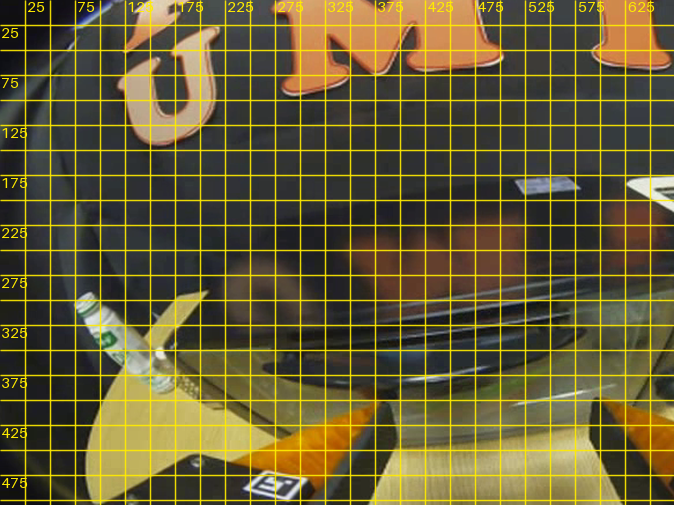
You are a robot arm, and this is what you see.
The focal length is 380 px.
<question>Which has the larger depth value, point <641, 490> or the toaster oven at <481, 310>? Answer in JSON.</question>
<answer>{"estimate": "toaster oven at <481, 310>"}</answer>
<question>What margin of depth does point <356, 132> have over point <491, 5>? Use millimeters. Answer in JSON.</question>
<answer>{"estimate_mm": 194}</answer>
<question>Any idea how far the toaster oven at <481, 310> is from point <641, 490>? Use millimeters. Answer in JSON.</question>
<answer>{"estimate_mm": 119}</answer>
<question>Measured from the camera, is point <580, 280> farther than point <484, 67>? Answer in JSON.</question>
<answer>{"estimate": false}</answer>
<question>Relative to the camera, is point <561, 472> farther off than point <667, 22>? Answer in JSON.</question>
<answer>{"estimate": false}</answer>
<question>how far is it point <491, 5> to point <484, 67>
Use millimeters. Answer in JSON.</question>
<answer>{"estimate_mm": 138}</answer>
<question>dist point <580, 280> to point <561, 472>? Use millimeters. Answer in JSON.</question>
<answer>{"estimate_mm": 197}</answer>
